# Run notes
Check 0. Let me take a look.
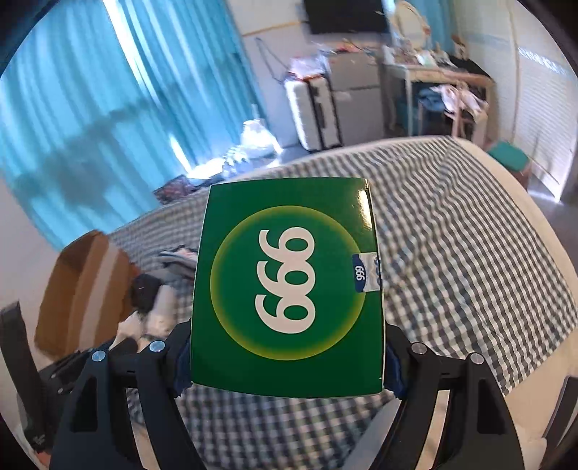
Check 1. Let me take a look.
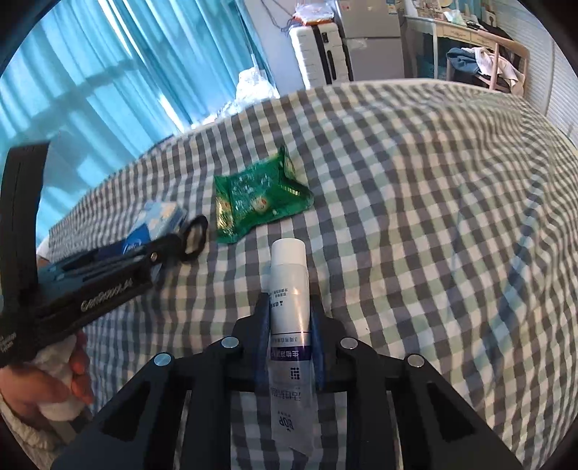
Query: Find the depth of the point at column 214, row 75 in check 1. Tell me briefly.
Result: Roughly 4 feet.
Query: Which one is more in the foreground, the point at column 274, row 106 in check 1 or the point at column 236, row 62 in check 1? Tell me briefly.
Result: The nearer one is the point at column 274, row 106 in check 1.
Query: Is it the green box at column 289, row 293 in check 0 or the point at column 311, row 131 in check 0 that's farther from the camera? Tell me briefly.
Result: The point at column 311, row 131 in check 0 is farther.
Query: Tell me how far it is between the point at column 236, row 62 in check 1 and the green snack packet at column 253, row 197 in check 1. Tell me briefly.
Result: Close to 6 feet.
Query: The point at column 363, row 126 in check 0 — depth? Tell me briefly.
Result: 5 feet from the camera.
